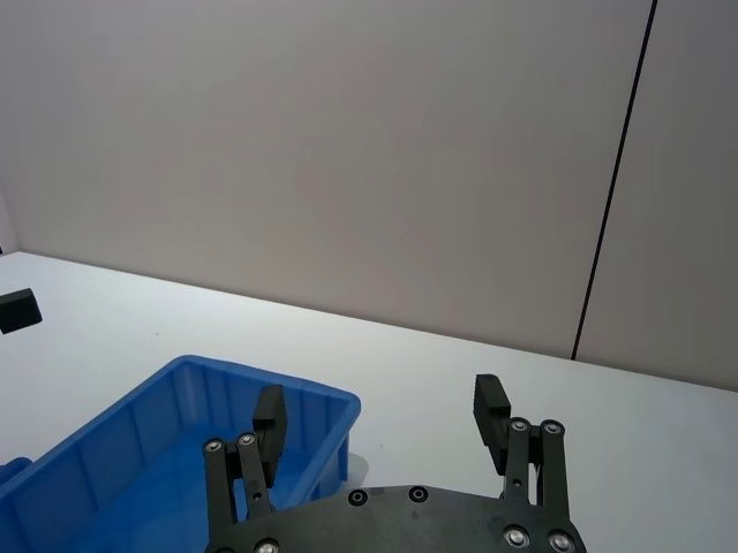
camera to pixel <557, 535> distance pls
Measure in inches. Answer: around 3.7 inches
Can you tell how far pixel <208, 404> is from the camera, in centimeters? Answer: around 40.7 centimeters
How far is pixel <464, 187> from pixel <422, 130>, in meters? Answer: around 0.079 meters
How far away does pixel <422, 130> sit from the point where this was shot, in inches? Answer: around 20.1 inches
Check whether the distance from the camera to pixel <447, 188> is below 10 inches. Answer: no
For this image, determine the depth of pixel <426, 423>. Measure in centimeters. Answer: around 43.5 centimeters
